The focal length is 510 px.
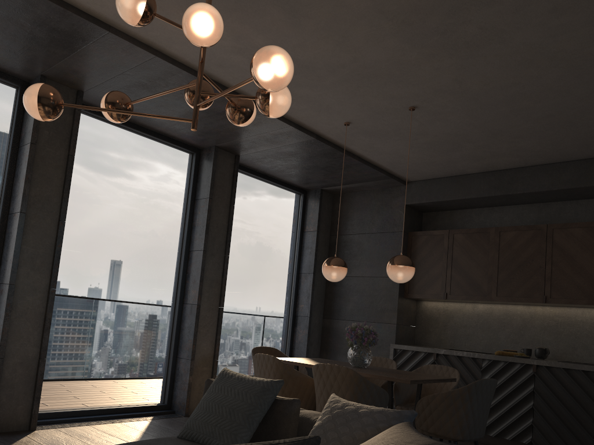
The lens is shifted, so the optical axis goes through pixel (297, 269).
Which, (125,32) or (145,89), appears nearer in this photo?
(125,32)

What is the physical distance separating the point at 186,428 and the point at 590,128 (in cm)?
422

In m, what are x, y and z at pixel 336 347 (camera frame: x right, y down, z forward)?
(0.54, 1.08, 7.05)

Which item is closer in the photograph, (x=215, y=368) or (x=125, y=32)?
(x=125, y=32)

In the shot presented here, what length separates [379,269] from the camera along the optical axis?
22.2 feet

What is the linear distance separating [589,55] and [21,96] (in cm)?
450

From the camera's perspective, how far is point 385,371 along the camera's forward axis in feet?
14.1

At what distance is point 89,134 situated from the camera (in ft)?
16.4

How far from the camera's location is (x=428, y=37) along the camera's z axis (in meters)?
3.40

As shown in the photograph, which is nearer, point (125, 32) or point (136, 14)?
point (136, 14)

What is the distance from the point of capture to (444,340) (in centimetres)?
654

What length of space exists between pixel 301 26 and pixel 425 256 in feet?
12.4

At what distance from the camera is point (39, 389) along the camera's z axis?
4.36m

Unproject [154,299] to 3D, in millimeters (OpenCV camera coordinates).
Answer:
(-1539, 323, 5535)

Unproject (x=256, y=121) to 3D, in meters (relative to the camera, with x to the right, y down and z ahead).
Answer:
(-0.40, -1.44, 4.97)

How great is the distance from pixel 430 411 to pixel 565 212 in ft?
11.2

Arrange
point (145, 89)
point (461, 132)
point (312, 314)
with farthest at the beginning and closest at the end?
point (312, 314) > point (461, 132) > point (145, 89)

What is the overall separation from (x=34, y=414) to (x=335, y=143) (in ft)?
12.7

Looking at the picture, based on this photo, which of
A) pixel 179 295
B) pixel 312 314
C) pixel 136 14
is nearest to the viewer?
pixel 136 14

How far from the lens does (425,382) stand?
3834 millimetres

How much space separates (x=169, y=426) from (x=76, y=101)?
10.3 feet

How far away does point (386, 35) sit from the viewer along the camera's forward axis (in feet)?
11.2

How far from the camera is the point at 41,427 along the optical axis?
4.44 meters
